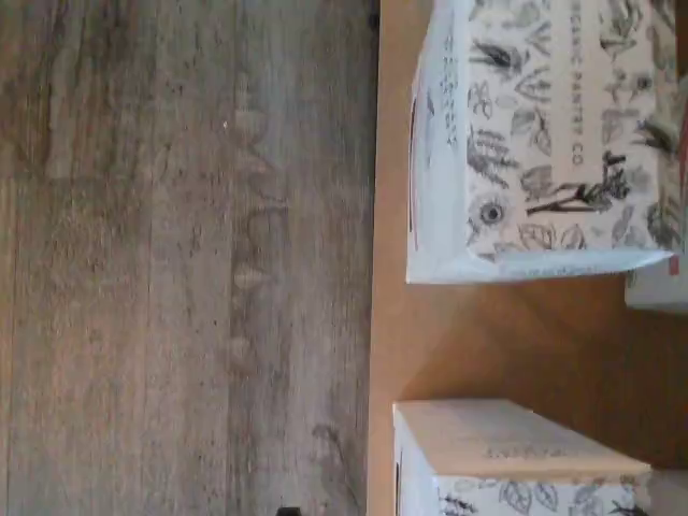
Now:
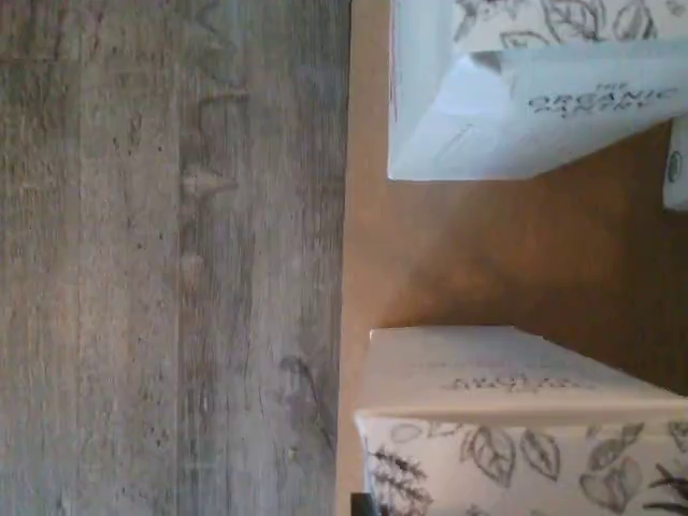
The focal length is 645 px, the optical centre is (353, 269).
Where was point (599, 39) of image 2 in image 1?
[552, 248]
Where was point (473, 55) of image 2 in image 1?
[478, 254]
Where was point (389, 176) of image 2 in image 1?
[407, 280]
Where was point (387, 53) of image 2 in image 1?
[405, 186]
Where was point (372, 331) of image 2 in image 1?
[394, 404]
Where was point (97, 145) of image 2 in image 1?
[164, 249]
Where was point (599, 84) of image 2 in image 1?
[556, 265]
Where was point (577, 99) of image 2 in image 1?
[543, 271]
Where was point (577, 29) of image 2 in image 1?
[539, 242]
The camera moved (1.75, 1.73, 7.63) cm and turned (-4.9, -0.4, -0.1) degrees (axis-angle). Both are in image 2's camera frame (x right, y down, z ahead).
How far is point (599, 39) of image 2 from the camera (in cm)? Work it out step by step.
Same point in image 1: (552, 248)
Lens distortion: small
With the camera's turn undone = (552, 248) rotated by (4.9, 0.4, 0.1) degrees = (558, 193)
Shift in y = 193 - 39 = 154 px
Pixels from centre = 193 - 269 = -76 px
Depth = (focal length × move down - pixels from centre × move ahead) / shift = (645 × 1.73 - (-76) × 7.63) / 154 = (1115.85 - (-579.88)) / 154 = 1695.73 / 154 = 11.0 cm
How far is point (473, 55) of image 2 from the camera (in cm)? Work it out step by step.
Same point in image 1: (478, 254)
Lens distortion: small
With the camera's turn undone = (478, 254) rotated by (4.9, 0.4, 0.1) degrees = (483, 199)
Shift in y = 199 - 55 = 144 px
Pixels from centre = 199 - 269 = -70 px
Depth = (focal length × move down - pixels from centre × move ahead) / shift = (645 × 1.73 - (-70) × 7.63) / 144 = (1115.85 - (-534.1)) / 144 = 1649.95 / 144 = 11.5 cm
